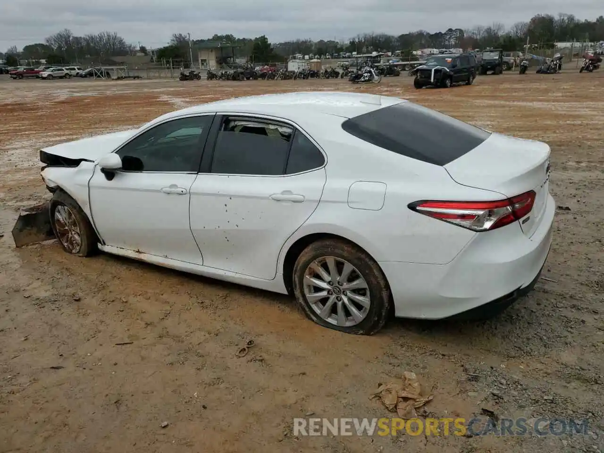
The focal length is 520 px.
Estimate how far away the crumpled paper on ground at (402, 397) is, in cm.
300.4
